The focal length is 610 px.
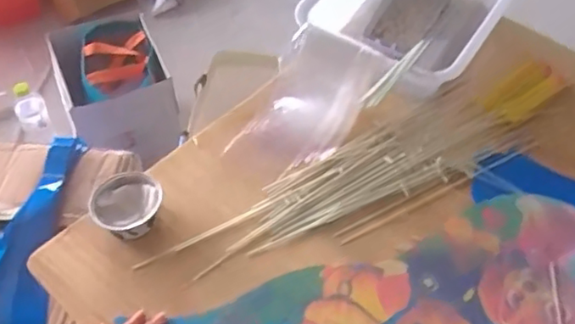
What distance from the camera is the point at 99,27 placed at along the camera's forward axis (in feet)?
4.64

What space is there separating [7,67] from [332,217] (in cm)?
134.0

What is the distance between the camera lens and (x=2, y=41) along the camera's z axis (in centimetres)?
181.9

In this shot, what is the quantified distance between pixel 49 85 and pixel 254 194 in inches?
42.69

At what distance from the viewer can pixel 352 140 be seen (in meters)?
0.82

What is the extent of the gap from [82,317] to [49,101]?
1088mm

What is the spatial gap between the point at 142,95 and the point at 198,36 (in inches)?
24.62

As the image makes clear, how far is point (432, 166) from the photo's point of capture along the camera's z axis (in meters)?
0.79

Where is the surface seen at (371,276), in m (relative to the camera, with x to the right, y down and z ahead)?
(0.096, 0.132, 0.701)

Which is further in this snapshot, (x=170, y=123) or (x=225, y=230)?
(x=170, y=123)

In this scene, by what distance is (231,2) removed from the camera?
1948 mm

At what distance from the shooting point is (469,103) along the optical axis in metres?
0.86

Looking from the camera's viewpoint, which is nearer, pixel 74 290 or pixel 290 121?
pixel 74 290

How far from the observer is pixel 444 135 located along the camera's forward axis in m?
0.82

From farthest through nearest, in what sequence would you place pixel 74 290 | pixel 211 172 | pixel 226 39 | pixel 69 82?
pixel 226 39, pixel 69 82, pixel 211 172, pixel 74 290

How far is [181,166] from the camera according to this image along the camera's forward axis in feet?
2.62

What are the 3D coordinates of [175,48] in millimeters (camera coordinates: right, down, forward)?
(-337, -340, 1825)

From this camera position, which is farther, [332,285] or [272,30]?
[272,30]

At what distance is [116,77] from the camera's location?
1.35m

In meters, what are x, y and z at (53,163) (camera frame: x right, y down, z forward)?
(-0.404, 0.002, 1.051)

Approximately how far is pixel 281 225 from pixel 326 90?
0.21 m

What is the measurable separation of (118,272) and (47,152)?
450 mm

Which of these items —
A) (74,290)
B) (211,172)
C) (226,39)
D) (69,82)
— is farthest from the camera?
(226,39)
